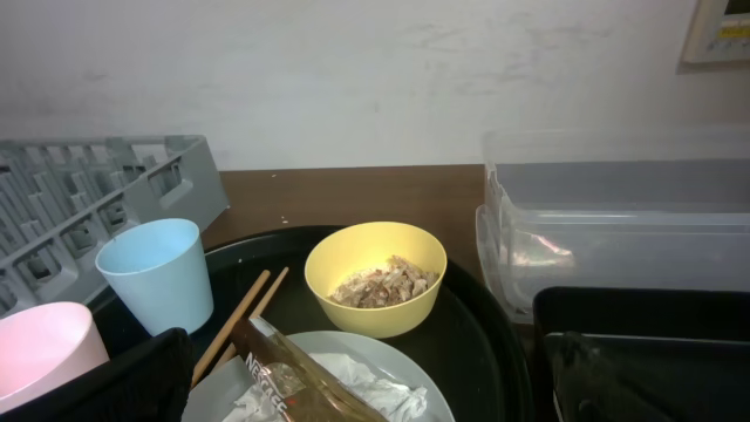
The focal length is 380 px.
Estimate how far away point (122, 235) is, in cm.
31.9
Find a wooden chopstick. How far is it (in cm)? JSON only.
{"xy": [219, 339], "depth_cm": 31.9}
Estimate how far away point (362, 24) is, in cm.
53.1
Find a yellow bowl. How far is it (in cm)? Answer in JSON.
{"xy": [360, 246], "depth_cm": 37.8}
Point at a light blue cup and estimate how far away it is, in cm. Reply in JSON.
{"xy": [155, 281], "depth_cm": 28.3}
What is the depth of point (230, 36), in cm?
56.1
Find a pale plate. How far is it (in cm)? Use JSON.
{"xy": [389, 363], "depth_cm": 27.0}
